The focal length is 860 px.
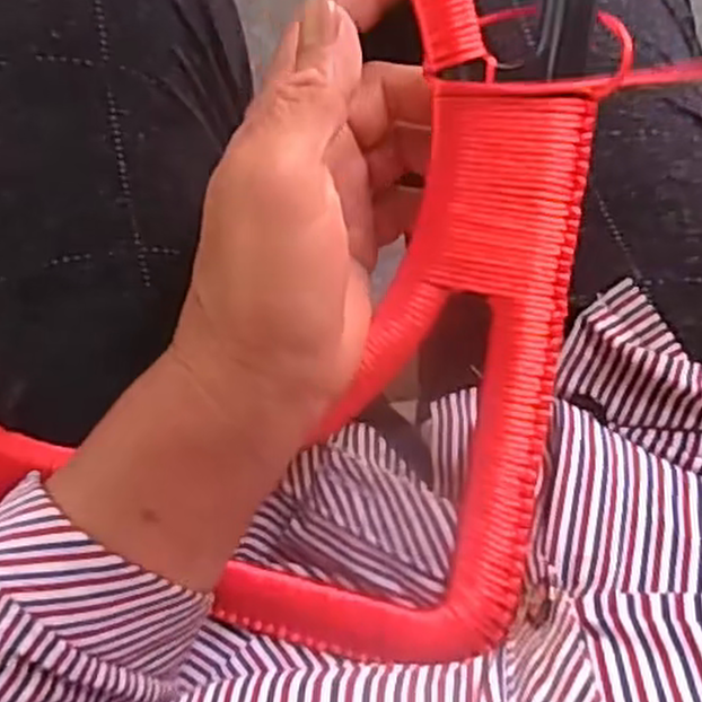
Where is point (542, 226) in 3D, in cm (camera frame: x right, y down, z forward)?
(6.2, -4.2, 28.4)

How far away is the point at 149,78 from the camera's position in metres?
0.301

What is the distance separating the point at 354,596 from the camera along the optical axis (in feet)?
1.015

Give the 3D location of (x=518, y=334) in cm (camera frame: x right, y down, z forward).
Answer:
(5.4, -0.7, 28.9)

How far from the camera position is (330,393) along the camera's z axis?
0.921 ft

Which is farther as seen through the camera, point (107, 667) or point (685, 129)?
point (685, 129)

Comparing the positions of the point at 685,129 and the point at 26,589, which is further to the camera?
the point at 685,129

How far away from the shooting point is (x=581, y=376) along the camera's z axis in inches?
13.10

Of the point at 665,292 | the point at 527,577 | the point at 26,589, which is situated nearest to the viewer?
the point at 26,589

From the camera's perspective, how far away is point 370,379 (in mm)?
299

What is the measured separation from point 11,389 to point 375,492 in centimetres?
13.7

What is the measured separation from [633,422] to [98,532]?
0.193 m

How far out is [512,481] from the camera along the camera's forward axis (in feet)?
0.961

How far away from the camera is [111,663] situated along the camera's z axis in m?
0.274

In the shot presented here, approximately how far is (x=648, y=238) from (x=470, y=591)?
5.69 inches

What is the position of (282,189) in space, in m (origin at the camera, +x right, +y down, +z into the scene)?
(-0.021, -0.049, 0.251)

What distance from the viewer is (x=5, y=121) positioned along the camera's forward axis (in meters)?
0.279

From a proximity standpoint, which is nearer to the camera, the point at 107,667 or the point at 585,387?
the point at 107,667

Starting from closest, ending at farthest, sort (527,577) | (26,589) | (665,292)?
(26,589) < (527,577) < (665,292)

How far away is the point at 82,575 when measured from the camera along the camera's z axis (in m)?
0.265

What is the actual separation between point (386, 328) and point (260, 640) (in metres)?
0.121

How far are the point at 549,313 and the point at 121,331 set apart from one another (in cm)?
14.9

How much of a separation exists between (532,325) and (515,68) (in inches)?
3.30
